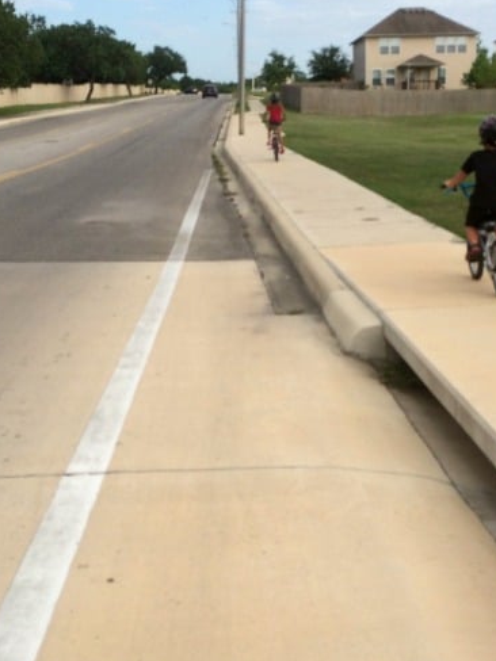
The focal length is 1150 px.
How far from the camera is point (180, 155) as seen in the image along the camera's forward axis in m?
32.2

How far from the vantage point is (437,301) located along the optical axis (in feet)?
28.3

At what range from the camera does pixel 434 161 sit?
26.3 m

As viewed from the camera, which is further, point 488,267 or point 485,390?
point 488,267

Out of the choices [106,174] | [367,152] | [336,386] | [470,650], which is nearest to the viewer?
[470,650]

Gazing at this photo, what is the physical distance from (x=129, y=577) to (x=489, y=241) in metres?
5.17

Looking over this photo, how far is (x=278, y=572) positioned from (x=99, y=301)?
234 inches

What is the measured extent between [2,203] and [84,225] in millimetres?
3364

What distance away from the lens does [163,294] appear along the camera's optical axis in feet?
33.9

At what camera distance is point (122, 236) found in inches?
574

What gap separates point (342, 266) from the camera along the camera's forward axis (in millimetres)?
10618

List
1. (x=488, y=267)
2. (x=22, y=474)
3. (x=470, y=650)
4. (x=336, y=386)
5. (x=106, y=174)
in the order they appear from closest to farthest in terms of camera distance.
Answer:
1. (x=470, y=650)
2. (x=22, y=474)
3. (x=336, y=386)
4. (x=488, y=267)
5. (x=106, y=174)

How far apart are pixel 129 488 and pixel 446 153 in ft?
82.3

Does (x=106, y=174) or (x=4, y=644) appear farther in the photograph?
(x=106, y=174)

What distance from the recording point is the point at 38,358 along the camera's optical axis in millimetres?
7895

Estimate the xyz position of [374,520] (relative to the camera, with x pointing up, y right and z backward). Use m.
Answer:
(-0.81, 0.54, -4.89)

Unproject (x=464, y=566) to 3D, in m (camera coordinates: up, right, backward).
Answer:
(-0.92, 0.84, -4.42)

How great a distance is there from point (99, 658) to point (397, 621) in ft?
3.33

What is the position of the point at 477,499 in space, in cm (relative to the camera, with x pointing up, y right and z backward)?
(-77, 105, -523)

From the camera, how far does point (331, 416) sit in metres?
6.43

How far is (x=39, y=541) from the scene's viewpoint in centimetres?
470

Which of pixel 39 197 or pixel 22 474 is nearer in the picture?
pixel 22 474

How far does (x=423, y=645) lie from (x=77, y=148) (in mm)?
32088
